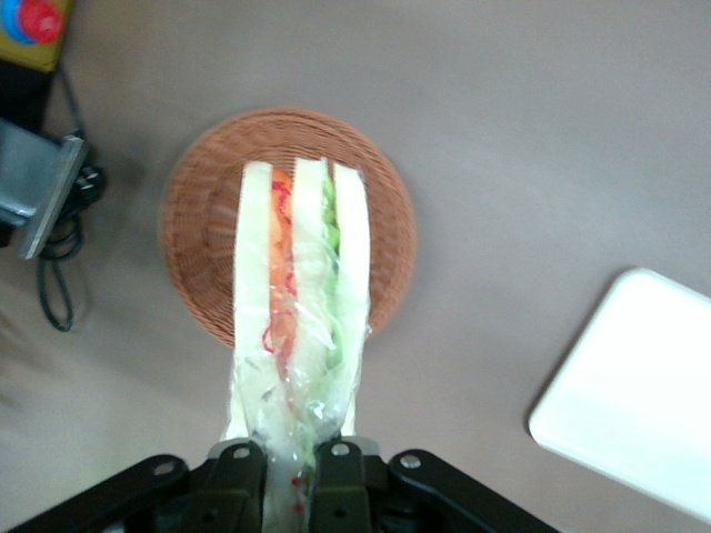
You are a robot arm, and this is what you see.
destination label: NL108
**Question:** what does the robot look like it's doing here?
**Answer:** moving a wrapped sandwich over a basket

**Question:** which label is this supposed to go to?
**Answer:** NL108

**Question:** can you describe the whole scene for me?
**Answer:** a black gripper is holding a sandwich in clear plastic wrap above a round brown wicker basket on a plain greyish surface. a white object with rounded corners sits off to the right. on the left there's a metal bracket, a coiled black cable and a yellow box with a red button.

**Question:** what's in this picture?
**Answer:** a gripper holding a plastic-wrapped sandwich over a round woven basket, with a white rounded object to the right and some cabling and a red button on the left.

**Question:** Estimate depth: the sandwich at (298, 278). (in centimeters)
**Answer:** 14.3

